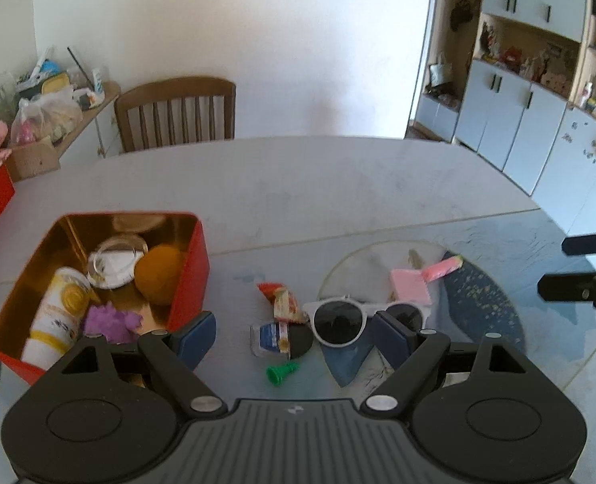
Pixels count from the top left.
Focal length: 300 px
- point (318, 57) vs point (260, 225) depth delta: 66.4 cm
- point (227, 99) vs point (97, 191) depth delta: 54.8 cm
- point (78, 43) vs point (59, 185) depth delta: 26.4 cm
